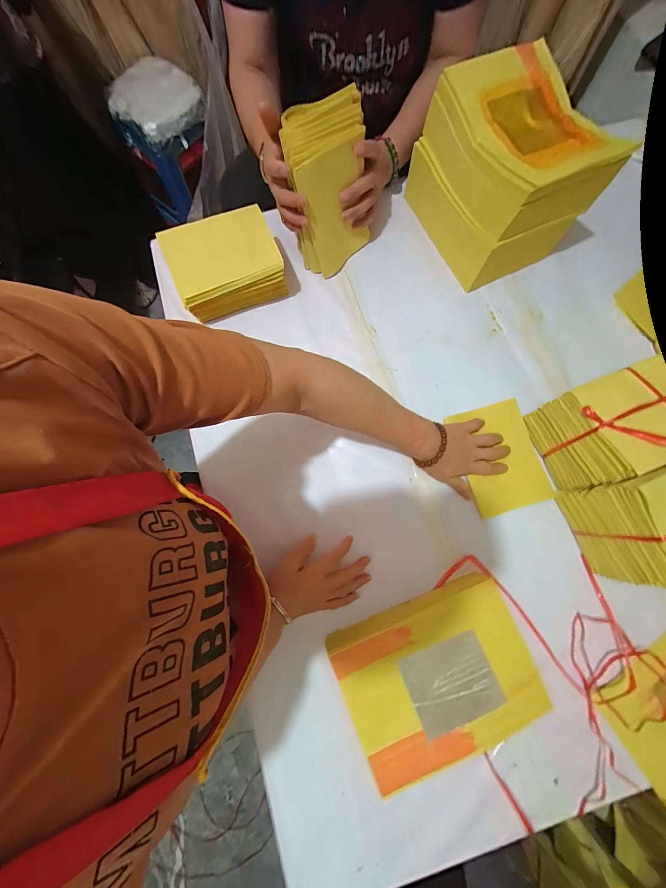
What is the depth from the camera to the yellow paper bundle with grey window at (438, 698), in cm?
39.3
